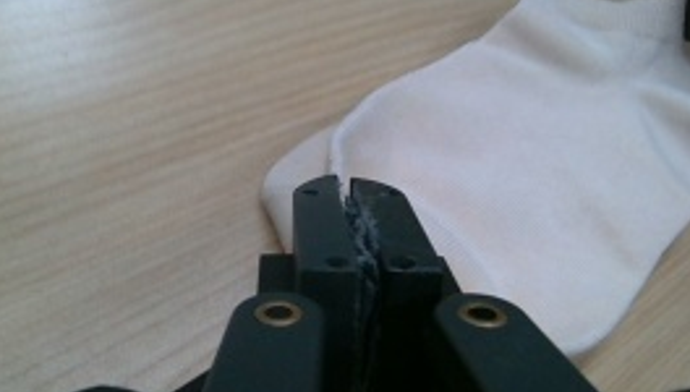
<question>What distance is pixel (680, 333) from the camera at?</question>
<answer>16.1 cm</answer>
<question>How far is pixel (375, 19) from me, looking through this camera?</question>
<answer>20.7 cm</answer>
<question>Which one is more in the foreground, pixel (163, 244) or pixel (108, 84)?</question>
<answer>Pixel (163, 244)</answer>
